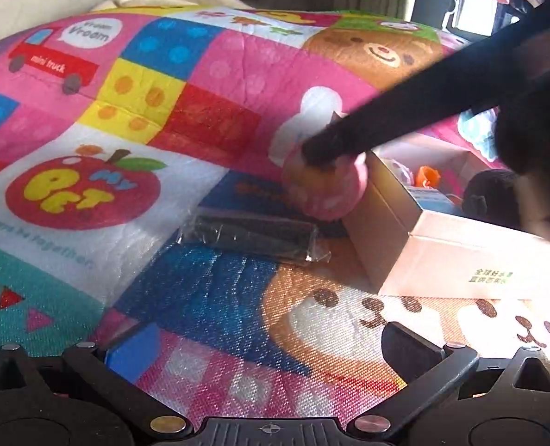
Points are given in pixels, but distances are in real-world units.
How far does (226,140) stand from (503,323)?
0.321 m

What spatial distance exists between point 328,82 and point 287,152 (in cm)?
9.7

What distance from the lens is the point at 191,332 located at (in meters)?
0.159

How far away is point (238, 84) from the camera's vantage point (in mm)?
361

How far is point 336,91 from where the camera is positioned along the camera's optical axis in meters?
0.375

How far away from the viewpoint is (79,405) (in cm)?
5.6

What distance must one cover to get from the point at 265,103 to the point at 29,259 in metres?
0.285

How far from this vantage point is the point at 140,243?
0.204 meters

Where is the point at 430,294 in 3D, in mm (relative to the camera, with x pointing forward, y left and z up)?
(226, -111, -50)

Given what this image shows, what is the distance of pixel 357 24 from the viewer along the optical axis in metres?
0.546

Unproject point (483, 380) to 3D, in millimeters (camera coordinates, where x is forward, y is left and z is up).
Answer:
(78, -60, -44)

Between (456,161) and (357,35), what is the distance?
8.61 inches

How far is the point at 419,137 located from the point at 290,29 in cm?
24.0

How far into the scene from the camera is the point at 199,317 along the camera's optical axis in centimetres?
16.8

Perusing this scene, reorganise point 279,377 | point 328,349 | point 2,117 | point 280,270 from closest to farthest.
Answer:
point 279,377, point 328,349, point 280,270, point 2,117

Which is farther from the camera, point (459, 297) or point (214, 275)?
point (459, 297)

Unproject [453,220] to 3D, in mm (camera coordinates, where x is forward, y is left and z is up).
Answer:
(191, -108, 3)

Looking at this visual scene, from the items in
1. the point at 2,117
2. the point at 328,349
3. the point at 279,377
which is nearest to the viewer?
the point at 279,377

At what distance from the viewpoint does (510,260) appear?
220mm

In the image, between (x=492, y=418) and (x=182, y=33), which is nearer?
(x=492, y=418)

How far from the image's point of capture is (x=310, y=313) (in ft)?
0.627

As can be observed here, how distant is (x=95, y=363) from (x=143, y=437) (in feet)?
0.104
